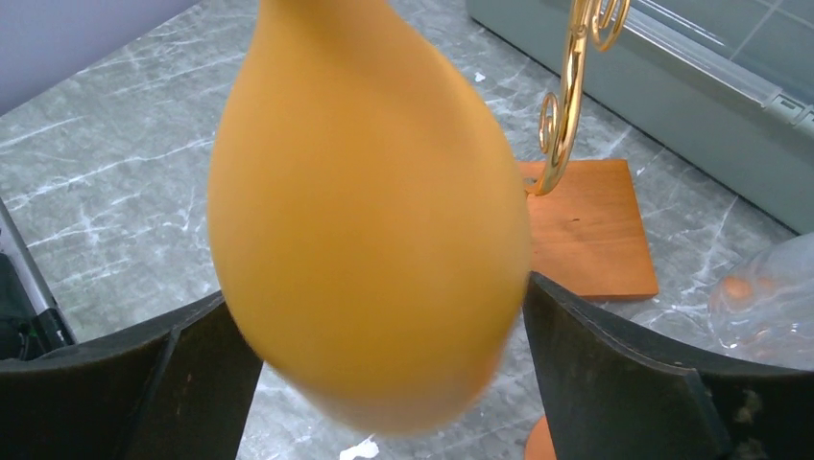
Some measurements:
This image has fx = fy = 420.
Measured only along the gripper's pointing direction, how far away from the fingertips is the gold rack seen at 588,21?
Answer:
It's 98 millimeters.
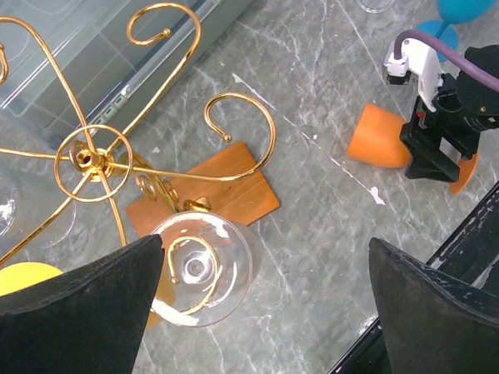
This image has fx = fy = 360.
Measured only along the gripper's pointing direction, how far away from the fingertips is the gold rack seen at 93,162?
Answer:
It's 93 millimeters.
